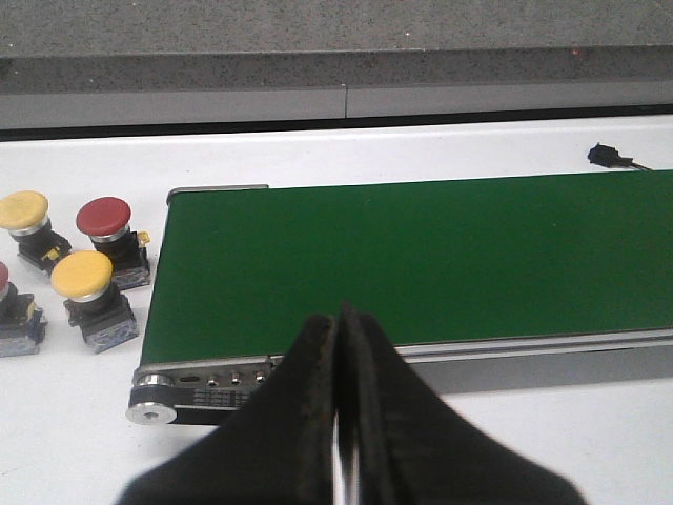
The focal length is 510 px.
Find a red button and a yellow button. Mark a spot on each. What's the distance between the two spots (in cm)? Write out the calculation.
Red button: pixel (103, 216), depth ≈ 38.0 cm
Yellow button: pixel (82, 273), depth ≈ 34.4 cm
Difference across the image ≈ 3.9 cm
Depth difference = 38.0 - 34.4 = 3.6 cm
Straight-line distance = √(difference across the image² + depth difference²) = √(3.9² + 3.6²) = 5.3 cm
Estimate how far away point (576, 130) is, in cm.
59.1
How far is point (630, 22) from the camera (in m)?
0.568
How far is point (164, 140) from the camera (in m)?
0.561
